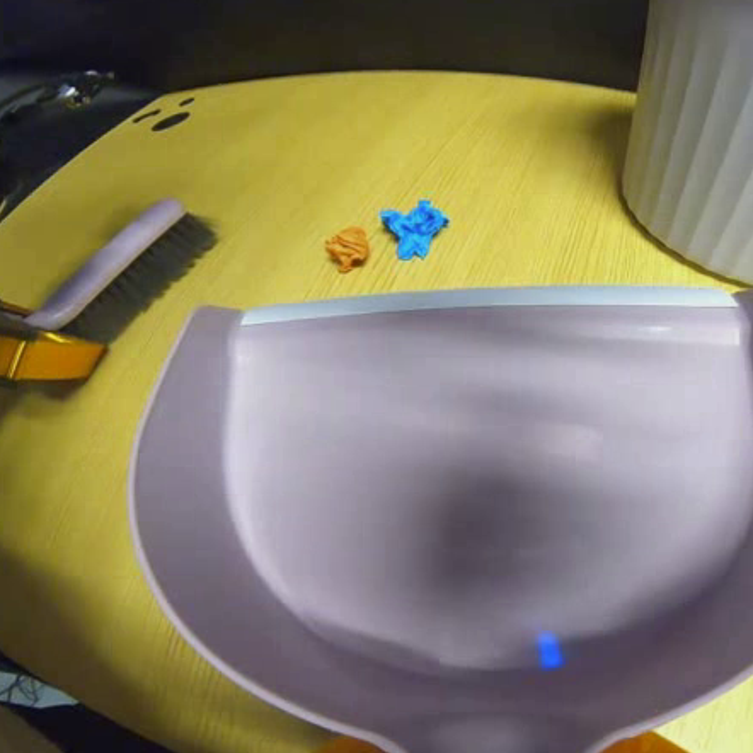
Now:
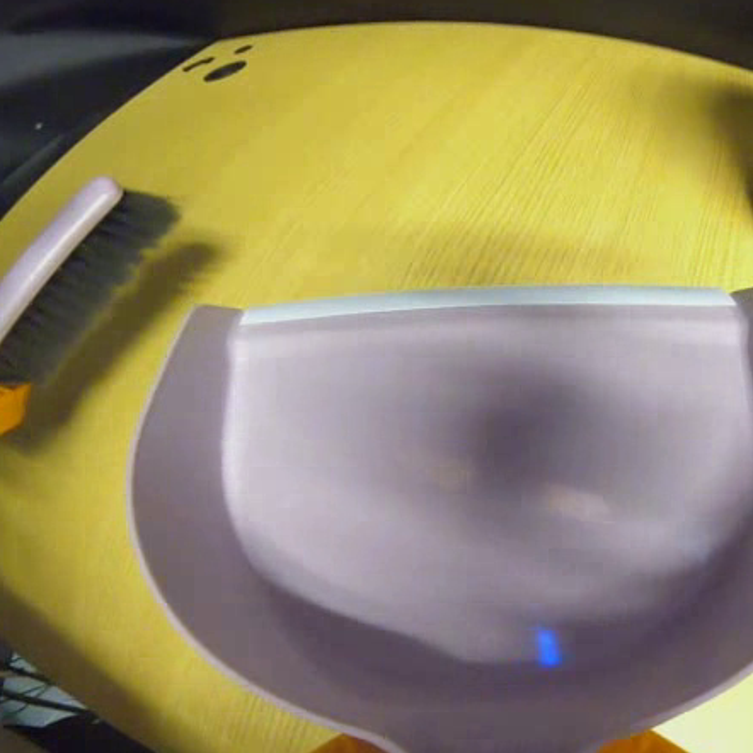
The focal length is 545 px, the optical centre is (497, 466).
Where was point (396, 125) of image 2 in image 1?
[313, 160]
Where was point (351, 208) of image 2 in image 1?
[267, 227]
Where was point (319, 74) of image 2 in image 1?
[255, 122]
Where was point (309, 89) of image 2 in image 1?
[244, 135]
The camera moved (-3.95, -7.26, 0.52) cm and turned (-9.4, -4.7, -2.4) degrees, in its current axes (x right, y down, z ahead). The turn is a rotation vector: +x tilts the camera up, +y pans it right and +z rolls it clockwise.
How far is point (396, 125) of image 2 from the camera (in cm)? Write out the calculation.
Same point in image 1: (313, 160)
Lens distortion: too large to triangulate
Depth ≈ 35.1 cm
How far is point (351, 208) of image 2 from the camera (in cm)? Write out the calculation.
Same point in image 1: (267, 227)
Lens distortion: too large to triangulate
Depth ≈ 32.4 cm
